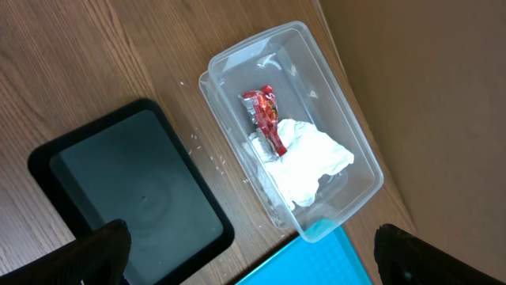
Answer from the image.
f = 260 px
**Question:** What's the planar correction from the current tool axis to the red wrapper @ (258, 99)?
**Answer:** 8 millimetres right; 64 millimetres down.

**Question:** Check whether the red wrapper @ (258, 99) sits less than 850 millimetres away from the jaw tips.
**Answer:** Yes.

